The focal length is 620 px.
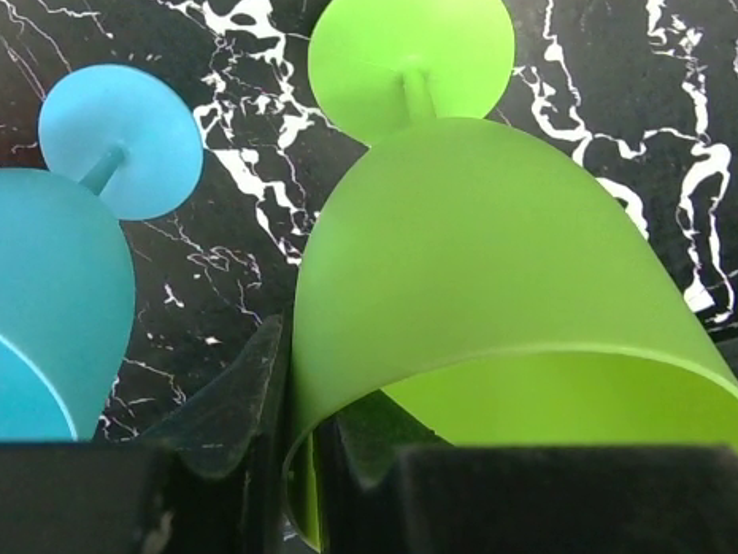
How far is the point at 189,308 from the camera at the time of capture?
0.323 metres

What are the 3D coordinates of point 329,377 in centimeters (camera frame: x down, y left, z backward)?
(1.6, 0.6, -9.8)

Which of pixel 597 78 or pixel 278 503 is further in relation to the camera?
pixel 597 78

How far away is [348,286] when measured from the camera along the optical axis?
0.104 meters

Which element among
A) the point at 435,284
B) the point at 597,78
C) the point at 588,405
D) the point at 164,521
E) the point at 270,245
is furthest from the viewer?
the point at 270,245

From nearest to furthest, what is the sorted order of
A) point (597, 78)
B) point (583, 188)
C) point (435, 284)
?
point (435, 284)
point (583, 188)
point (597, 78)

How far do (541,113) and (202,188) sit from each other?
0.154 meters

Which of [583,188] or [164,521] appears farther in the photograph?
[583,188]

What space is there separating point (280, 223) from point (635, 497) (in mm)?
270

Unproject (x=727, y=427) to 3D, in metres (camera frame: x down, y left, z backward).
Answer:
(0.026, -0.061, -0.112)

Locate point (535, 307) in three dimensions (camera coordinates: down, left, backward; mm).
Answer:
(4, -23, -89)

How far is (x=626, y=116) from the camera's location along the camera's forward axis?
0.272m

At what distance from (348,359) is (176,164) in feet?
0.674

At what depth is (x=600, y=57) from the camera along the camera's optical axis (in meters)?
0.257

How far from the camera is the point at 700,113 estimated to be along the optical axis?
272 mm

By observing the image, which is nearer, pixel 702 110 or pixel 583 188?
pixel 583 188

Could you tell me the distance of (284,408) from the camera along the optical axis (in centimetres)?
11.2

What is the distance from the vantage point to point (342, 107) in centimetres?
24.1

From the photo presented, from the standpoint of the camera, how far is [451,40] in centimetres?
22.0

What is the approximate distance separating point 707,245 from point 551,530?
0.318 m

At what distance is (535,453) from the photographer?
0.035m

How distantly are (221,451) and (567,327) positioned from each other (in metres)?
0.048

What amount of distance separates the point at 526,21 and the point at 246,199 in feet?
0.463
